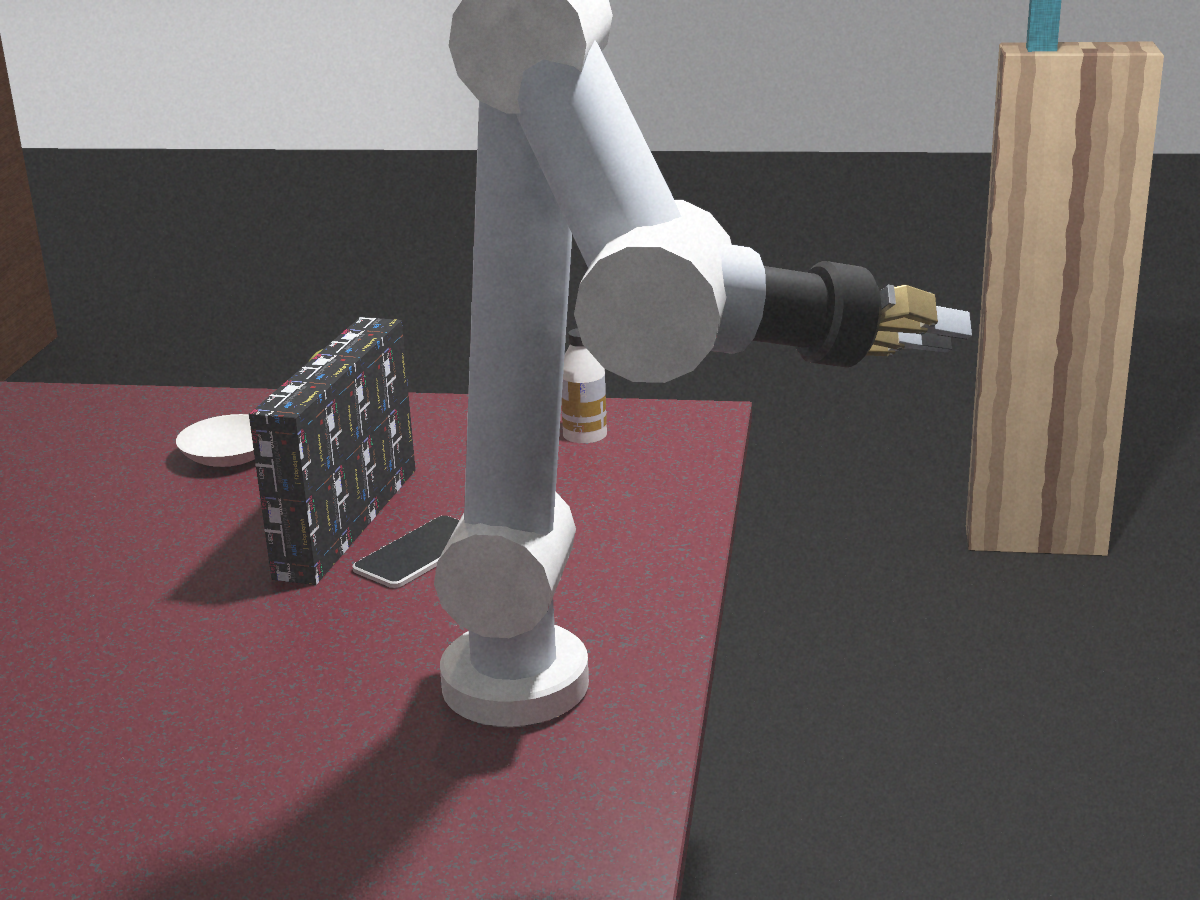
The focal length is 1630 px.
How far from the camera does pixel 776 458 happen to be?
387.1 cm

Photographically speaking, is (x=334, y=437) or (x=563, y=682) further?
(x=334, y=437)

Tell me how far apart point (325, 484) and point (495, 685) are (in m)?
0.36

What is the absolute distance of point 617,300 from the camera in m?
1.17

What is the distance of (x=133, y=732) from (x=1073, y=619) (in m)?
2.15

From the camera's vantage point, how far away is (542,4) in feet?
3.97

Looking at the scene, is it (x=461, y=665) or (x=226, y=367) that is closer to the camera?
(x=461, y=665)

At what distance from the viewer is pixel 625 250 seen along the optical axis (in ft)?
3.79

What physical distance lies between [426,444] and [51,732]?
0.67 m

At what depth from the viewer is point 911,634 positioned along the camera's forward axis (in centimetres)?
314.6

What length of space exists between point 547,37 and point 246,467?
94.3 centimetres

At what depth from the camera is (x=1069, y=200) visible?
308.5 cm

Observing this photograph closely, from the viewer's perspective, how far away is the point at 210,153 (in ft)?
21.73

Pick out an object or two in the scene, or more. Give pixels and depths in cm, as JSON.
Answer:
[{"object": "bowl", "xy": [218, 441], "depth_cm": 206.6}, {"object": "phone", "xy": [408, 554], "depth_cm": 177.6}]

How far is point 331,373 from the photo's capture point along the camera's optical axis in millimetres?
1757

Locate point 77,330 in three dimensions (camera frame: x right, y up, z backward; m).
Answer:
(-1.545, 0.353, -4.819)

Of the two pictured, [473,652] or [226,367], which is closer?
[473,652]

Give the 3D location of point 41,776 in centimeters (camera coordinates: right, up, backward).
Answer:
(-49.6, -29.0, -144.6)
